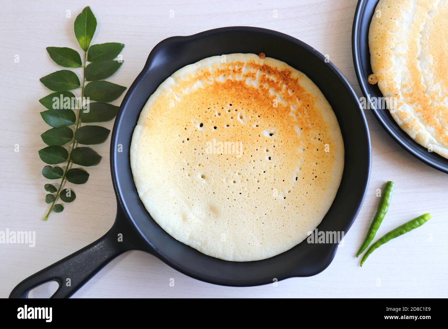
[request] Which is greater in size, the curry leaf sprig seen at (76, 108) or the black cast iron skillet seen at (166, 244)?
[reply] the black cast iron skillet
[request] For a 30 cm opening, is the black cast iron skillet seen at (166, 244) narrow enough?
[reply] yes
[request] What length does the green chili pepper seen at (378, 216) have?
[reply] approx. 6.5 cm
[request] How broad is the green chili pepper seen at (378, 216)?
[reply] approx. 0.7 cm
